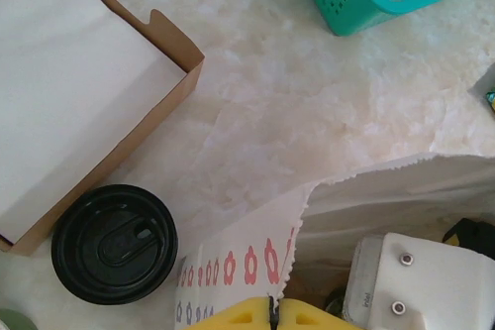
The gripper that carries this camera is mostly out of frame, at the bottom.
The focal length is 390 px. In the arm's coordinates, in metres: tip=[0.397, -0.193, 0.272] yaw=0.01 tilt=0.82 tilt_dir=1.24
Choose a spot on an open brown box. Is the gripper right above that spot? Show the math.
Open brown box: at (50, 85)
Where the gripper would land: (171, 305)
Error right in the image: about -0.114 m
Error up in the image: about 0.172 m
Image right, in the arm's axes = (cos(yaw), sin(yaw)) = (cos(0.01), sin(0.01)) = (1.000, 0.010)
Image up, in the arm's axes = (-sin(yaw), cos(yaw)) = (-0.010, 1.000)
Move = error right * image right + error up * image up = -0.114 * (1.000, 0.010) + 0.172 * (-0.010, 1.000) = (-0.116, 0.171) m
Goal = tip + move = (0.397, -0.193) + (-0.116, 0.171) = (0.281, -0.022) m
Distance to move = sqrt((-0.116)^2 + 0.171^2) = 0.207 m
Lined up (within 0.02 m)? 0.207 >= 0.02, so no
